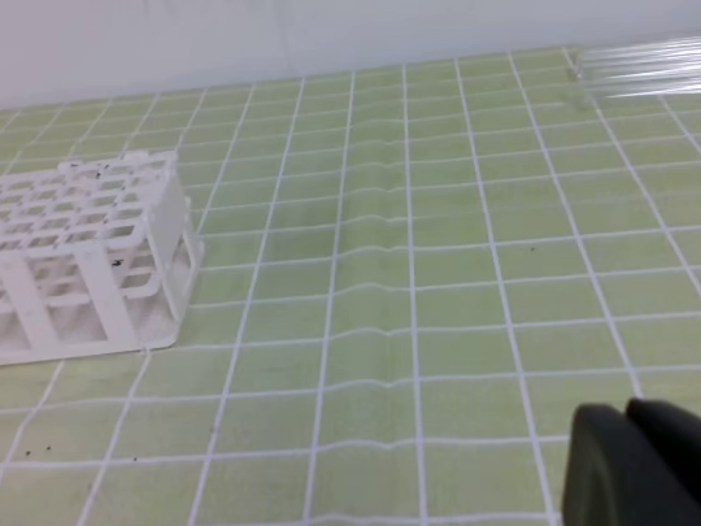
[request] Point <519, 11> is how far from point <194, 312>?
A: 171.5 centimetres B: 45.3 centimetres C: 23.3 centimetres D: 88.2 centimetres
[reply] B
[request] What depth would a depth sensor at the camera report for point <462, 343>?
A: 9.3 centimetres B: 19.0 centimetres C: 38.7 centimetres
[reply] C
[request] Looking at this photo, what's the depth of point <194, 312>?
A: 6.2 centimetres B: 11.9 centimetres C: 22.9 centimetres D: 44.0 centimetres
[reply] D
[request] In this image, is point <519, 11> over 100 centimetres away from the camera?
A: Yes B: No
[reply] B
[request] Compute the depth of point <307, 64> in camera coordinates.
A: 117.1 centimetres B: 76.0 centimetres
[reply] B
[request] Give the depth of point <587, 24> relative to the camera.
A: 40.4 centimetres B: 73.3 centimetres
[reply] B
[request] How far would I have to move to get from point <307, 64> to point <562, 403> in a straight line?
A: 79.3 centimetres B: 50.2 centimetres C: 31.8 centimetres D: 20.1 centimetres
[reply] B
